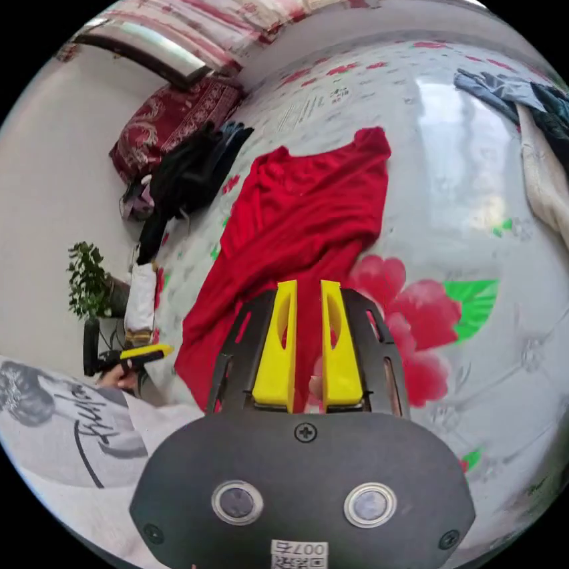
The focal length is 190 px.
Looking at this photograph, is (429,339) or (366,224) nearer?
(429,339)

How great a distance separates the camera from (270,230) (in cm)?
33.4

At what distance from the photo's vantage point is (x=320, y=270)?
0.820 feet

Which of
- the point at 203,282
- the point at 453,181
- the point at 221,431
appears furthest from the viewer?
the point at 203,282

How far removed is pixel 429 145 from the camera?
200 millimetres

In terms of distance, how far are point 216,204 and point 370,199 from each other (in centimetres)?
48.9

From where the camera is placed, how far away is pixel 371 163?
0.239 meters

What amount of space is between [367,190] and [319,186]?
0.292 ft

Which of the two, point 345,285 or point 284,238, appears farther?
point 284,238

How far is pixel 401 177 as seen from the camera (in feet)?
0.724

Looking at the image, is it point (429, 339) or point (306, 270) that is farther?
point (306, 270)

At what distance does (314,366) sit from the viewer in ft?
0.733

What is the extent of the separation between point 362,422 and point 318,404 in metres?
0.199

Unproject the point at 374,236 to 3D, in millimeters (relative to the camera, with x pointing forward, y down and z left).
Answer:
(221, -63, -116)

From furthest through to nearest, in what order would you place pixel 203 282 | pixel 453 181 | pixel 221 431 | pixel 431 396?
pixel 203 282, pixel 453 181, pixel 431 396, pixel 221 431

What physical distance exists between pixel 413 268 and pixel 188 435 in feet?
0.782

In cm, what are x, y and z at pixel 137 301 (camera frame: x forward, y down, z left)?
(62.4, 6.5, 58.9)

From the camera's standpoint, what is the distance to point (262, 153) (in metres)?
0.497

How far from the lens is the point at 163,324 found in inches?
22.26

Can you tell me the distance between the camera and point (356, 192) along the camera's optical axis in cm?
24.7

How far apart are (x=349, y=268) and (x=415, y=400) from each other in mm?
177

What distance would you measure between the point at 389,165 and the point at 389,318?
0.793 feet

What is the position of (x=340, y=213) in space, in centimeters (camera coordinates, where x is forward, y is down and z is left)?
(24.9, -10.2, -7.9)
